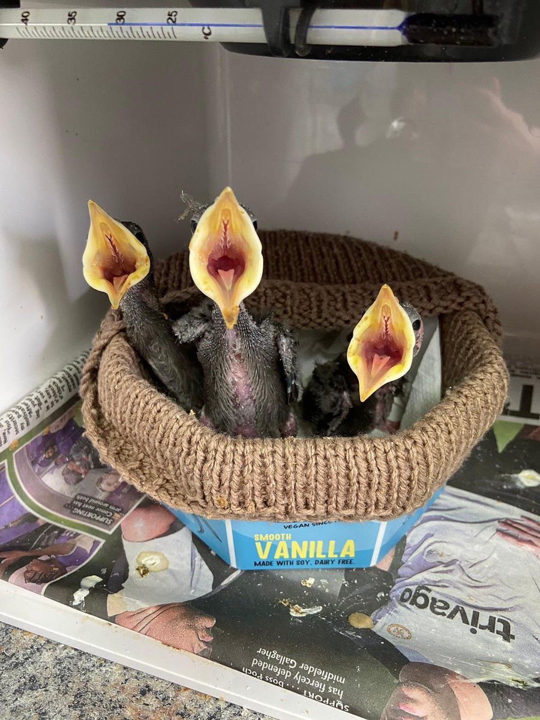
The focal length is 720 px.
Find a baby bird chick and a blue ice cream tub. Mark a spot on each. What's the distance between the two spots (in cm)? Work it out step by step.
Baby bird chick: at (235, 332), depth ≈ 28.3 cm
Blue ice cream tub: at (300, 540), depth ≈ 29.6 cm
Gap across the image ≈ 9.0 cm
Depth gap = 29.6 - 28.3 = 1.3 cm
Straight-line distance = sqrt(gap across the image^2 + depth gap^2) = sqrt(9.0^2 + 1.3^2) = 9.1 cm
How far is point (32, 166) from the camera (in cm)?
32.3
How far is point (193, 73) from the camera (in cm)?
42.6
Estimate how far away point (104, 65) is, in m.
0.352
